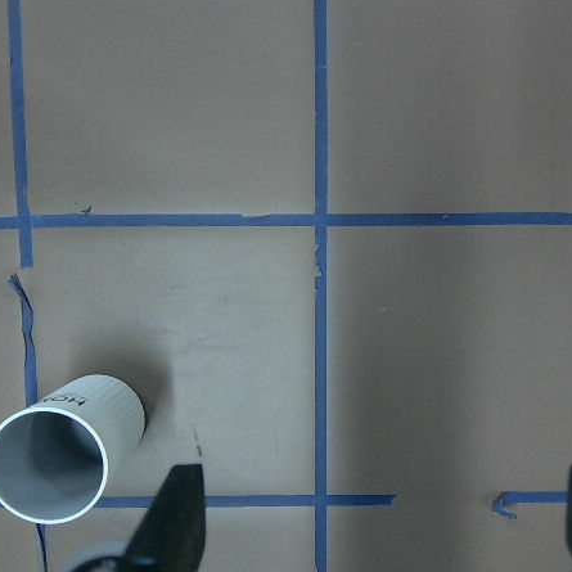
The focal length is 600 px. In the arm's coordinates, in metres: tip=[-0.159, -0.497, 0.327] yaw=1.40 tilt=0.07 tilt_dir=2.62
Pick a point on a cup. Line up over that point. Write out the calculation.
Cup: pixel (46, 463)
Spot straight below the gripper: (344, 316)
Offset right in the image ≈ -0.230 m
Offset up in the image ≈ -0.103 m
Image right, in the arm's axes = (cos(yaw), sin(yaw)) = (cos(1.40), sin(1.40)) = (0.170, 0.985)
Image up, in the arm's axes = (-sin(yaw), cos(yaw)) = (-0.985, 0.170)
Move = offset right * image right + offset up * image up = -0.230 * (0.170, 0.985) + (-0.103) * (-0.985, 0.170) = (0.062, -0.244) m
New position = tip + move = (-0.159, -0.497) + (0.062, -0.244) = (-0.097, -0.741) m
Distance to move = sqrt(0.062^2 + (-0.244)^2) = 0.252 m
Lined up already (within 0.02 m)? 0.252 >= 0.02, so no
